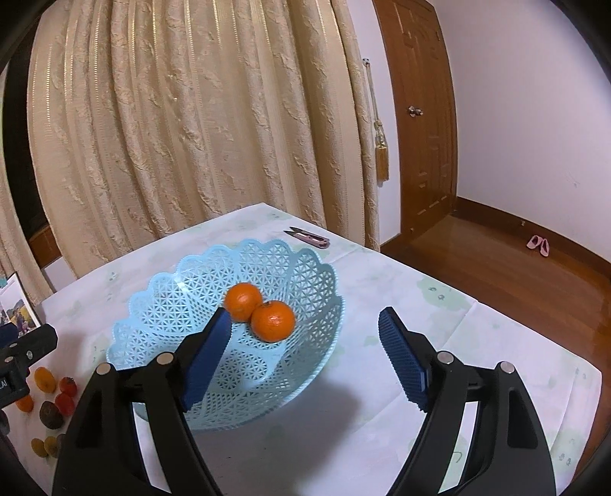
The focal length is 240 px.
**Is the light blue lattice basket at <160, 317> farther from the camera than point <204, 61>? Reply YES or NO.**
NO

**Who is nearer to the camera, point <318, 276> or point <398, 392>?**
point <398, 392>

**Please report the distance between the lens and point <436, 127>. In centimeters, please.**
139.4 centimetres

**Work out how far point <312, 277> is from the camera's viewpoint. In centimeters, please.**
21.7 centimetres

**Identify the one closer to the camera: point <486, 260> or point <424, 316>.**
point <424, 316>

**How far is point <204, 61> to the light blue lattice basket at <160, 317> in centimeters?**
75.6 centimetres

